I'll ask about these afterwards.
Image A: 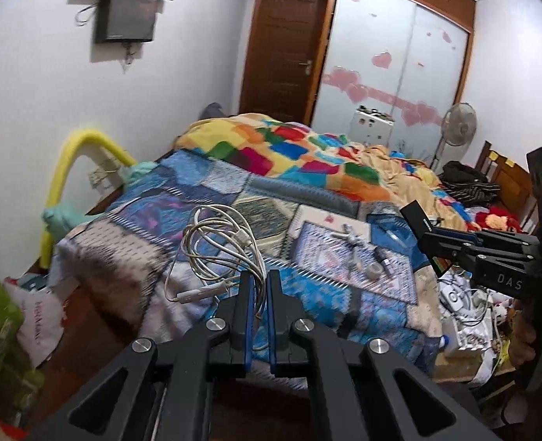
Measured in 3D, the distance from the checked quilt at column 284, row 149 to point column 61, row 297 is 3ft.
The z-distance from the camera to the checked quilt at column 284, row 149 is 3ft.
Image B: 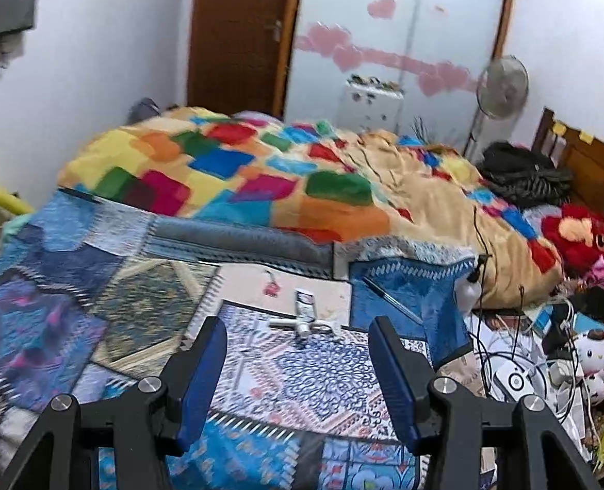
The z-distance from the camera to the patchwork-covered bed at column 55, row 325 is 1ft.
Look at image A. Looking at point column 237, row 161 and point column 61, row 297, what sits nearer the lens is point column 61, row 297.
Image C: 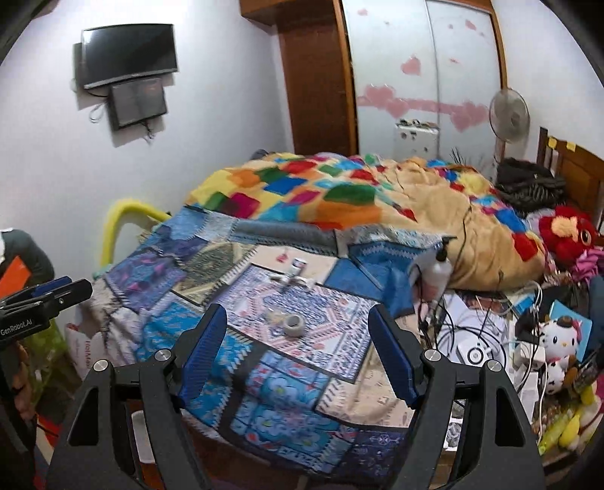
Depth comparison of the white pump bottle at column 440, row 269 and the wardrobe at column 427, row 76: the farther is the wardrobe.
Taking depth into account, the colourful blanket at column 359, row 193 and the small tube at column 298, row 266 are 1ft apart.
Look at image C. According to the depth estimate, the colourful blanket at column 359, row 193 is 2ft from the camera.
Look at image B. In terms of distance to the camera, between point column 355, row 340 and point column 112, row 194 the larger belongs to point column 112, row 194.
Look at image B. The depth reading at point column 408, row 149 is 4ft.
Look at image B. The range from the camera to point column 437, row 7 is 5ft.
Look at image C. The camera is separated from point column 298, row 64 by 7ft.
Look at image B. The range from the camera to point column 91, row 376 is 1ft.
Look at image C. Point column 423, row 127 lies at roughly 5ft from the camera.
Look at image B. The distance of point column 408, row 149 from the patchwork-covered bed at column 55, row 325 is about 4ft.
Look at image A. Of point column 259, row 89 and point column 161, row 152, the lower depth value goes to point column 161, row 152.
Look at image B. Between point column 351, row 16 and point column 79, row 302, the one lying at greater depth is point column 351, row 16.
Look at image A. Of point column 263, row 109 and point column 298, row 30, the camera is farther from point column 263, row 109.
